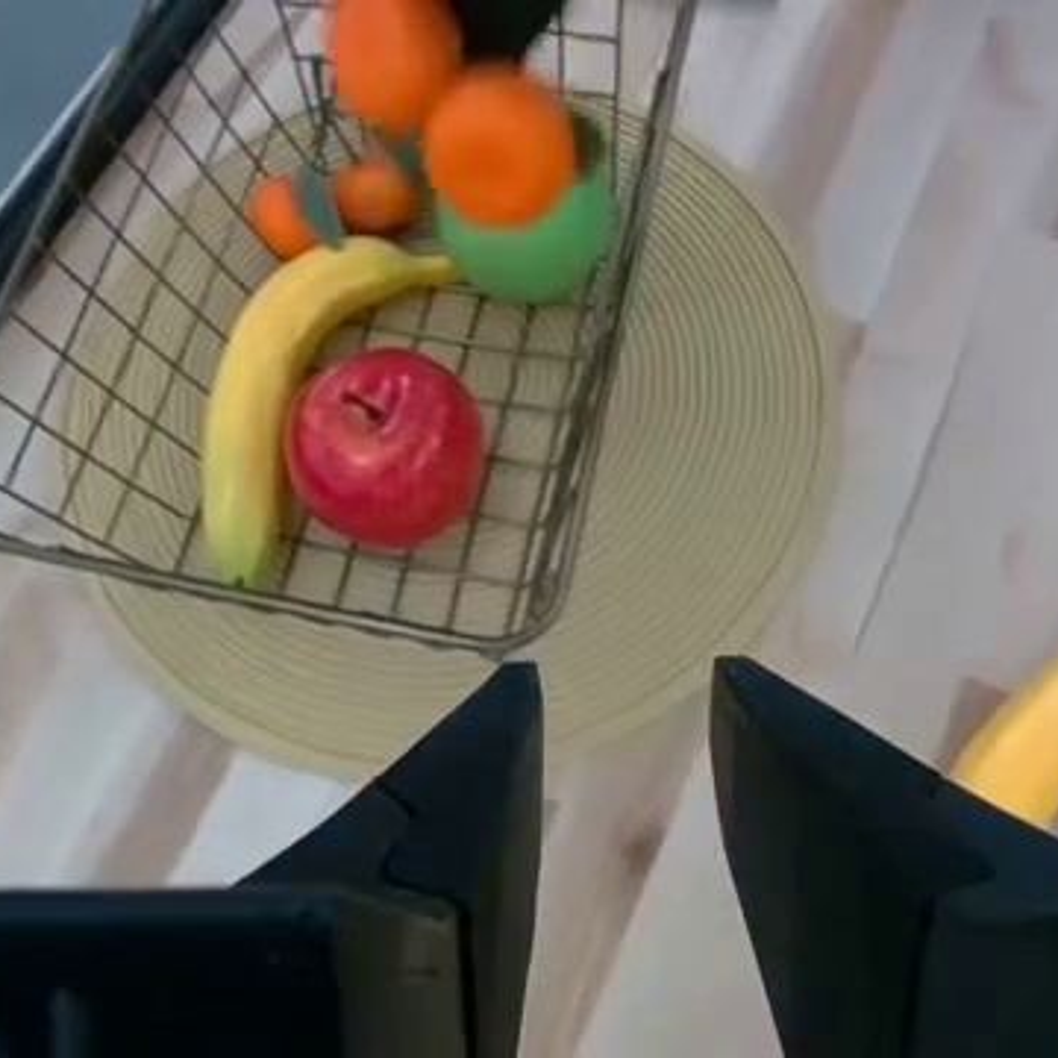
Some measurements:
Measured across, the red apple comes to 3.0 inches.
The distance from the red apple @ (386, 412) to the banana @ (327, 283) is 4.0 inches.
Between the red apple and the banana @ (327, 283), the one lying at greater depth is the banana.
